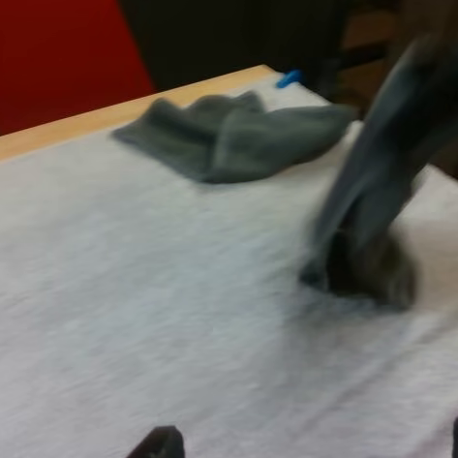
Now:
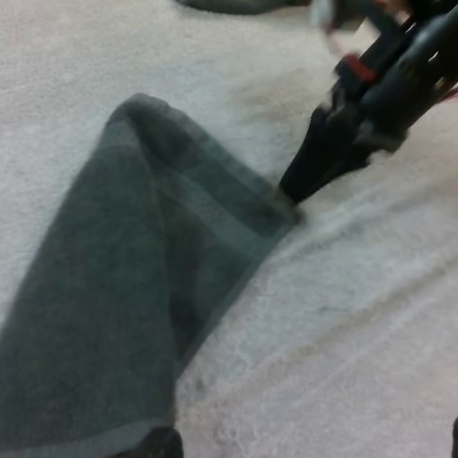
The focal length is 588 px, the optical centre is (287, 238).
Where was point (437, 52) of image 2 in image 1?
moved
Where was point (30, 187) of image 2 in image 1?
[78, 379]
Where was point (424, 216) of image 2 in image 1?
[455, 343]
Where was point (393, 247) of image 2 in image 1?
[430, 380]
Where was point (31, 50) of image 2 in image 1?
[70, 250]
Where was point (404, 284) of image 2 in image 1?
[447, 418]
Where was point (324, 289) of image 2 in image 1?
[368, 436]
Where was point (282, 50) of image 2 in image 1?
[293, 206]
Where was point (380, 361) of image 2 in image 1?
out of view
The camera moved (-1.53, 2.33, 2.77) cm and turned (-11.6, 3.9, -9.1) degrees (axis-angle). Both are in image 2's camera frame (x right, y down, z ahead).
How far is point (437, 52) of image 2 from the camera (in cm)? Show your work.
Match in image 1: it moved, so can't triangulate
Depth by eye ≈ 35.7 cm
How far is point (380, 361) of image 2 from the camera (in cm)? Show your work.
Match in image 1: out of view, so can't triangulate
Depth by eye ≈ 41.6 cm
